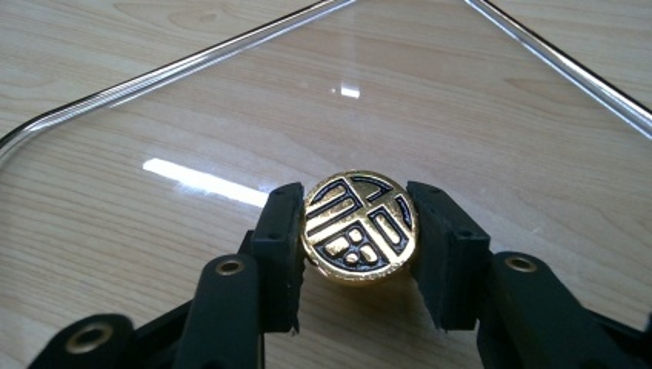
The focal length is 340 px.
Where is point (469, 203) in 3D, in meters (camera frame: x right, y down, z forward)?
(0.054, 0.007, 0.125)

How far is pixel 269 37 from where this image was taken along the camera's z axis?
17.4 cm

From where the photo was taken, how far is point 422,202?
82mm

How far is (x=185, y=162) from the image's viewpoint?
142mm

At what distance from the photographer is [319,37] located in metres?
0.171

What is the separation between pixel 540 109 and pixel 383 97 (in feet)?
0.219

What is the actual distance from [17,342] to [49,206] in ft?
0.167

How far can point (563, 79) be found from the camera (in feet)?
0.486

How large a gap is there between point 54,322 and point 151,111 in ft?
0.304

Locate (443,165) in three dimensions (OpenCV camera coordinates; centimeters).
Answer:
(4.7, -0.8, 13.3)

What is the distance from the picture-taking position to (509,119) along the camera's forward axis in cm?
14.1

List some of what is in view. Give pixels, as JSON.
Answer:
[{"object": "glass lid", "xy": [231, 131]}]

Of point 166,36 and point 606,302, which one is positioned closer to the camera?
point 606,302

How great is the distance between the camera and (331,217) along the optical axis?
0.272 ft

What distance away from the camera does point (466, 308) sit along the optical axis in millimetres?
72

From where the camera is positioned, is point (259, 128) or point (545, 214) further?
point (259, 128)

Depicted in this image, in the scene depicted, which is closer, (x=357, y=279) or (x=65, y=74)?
(x=357, y=279)

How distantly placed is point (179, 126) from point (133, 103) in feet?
0.100
